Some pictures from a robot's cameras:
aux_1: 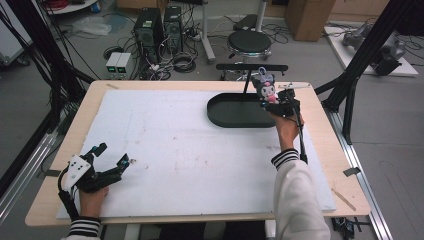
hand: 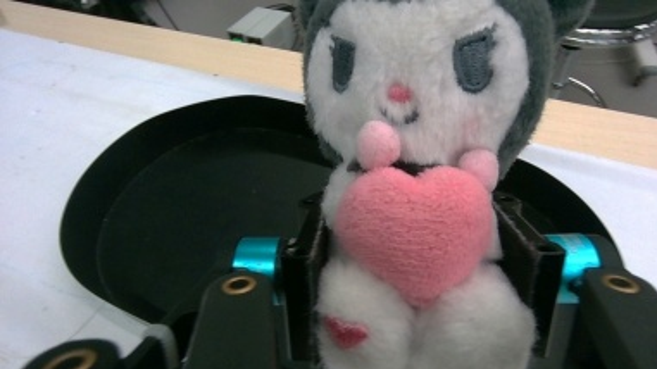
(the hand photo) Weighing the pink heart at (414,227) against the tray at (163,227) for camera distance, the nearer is the pink heart.
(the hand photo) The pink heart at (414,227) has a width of 29 mm.
